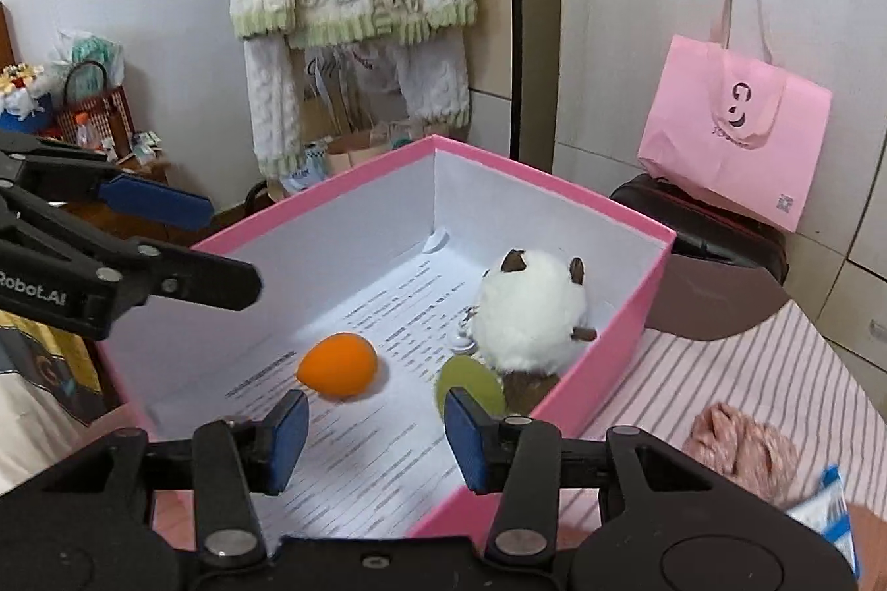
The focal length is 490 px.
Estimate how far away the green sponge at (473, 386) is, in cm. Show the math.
Physical size ≈ 4.0 cm
Endpoints: (435, 386), (501, 386)
Size in the image = 501 − 435 = 66 px
Distance from the camera = focal length × physical size / size in the image = 490 × 4.0 / 66 = 29.7 cm
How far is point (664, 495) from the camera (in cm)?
6.3
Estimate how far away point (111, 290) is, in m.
0.129
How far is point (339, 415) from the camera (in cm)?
30.9
